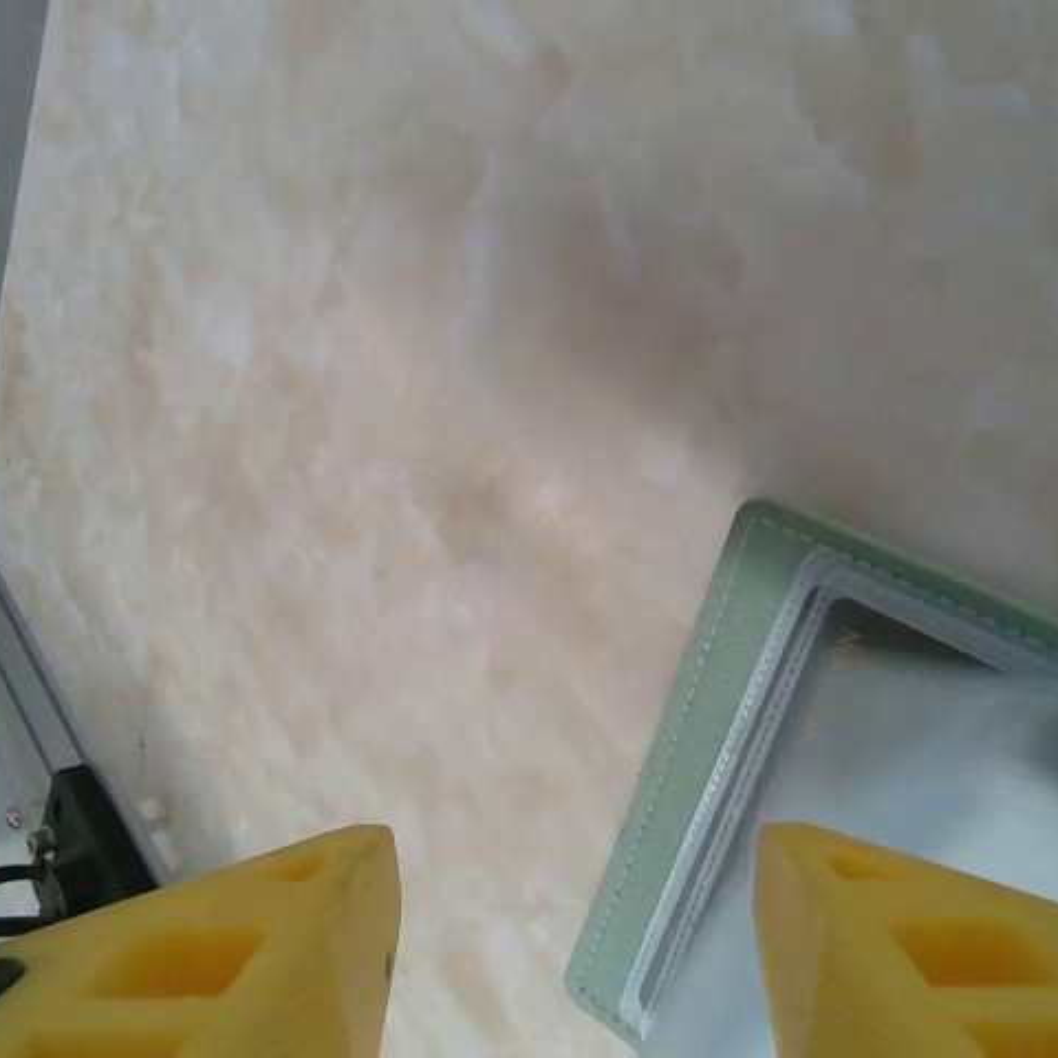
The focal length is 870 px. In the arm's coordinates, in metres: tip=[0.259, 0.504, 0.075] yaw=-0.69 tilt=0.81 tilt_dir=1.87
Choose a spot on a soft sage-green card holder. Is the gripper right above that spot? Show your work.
Soft sage-green card holder: at (814, 596)
Where the gripper would land: (818, 747)
Gap right in the picture ≈ -0.001 m
Gap up in the picture ≈ 0.024 m
Picture right, in the arm's axes = (cos(yaw), sin(yaw)) = (cos(-0.69), sin(-0.69)) = (0.771, -0.637)
Picture up, in the arm's axes = (-sin(yaw), cos(yaw)) = (0.637, 0.771)
Move = gap right · picture right + gap up · picture up = -0.001 · (0.771, -0.637) + 0.024 · (0.637, 0.771) = (0.015, 0.019) m
Target = tip + move = (0.259, 0.504) + (0.015, 0.019) = (0.274, 0.523) m
Length of the move = √(0.015² + 0.019²) = 0.024 m
Lined up (within 0.02 m)? 0.024 ≥ 0.02, so no
